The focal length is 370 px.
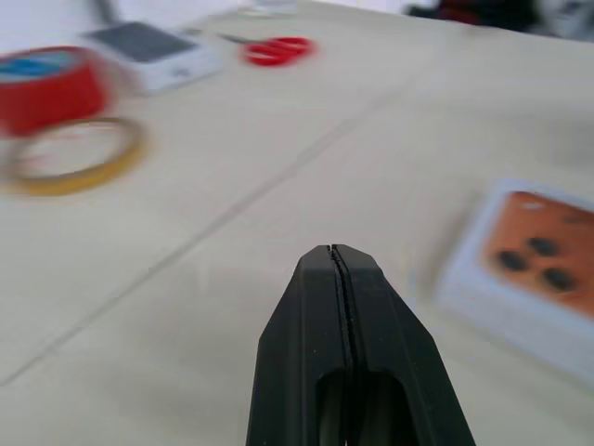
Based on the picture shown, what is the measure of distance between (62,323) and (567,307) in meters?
0.25

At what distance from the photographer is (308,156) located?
0.29 meters

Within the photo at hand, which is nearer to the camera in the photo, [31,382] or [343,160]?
[31,382]

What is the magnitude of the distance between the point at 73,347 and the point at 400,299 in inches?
7.14

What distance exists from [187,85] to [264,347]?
40.3 centimetres

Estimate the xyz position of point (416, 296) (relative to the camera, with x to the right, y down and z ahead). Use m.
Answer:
(0.061, 0.037, 0.189)

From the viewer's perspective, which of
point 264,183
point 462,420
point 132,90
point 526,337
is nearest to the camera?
point 462,420

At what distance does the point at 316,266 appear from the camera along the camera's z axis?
0.08 meters

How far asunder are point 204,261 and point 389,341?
0.17 metres

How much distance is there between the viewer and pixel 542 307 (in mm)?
158

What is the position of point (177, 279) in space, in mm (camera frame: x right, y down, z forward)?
(-70, 32, 214)

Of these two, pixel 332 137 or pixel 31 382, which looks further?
pixel 332 137

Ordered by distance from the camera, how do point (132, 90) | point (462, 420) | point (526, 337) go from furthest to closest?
point (132, 90) > point (526, 337) > point (462, 420)

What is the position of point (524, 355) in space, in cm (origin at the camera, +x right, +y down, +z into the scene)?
(10.5, 6.0, 16.7)

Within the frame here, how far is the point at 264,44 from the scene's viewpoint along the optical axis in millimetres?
472

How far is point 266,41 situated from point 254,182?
0.941 feet

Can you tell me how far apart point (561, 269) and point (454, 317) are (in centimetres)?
5.3

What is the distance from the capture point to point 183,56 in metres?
0.41

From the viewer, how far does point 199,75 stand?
424mm

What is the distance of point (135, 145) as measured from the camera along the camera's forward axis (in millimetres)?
319

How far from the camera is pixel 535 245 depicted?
0.18 m

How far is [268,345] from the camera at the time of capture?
6.4 cm

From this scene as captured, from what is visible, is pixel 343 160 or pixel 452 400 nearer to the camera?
pixel 452 400
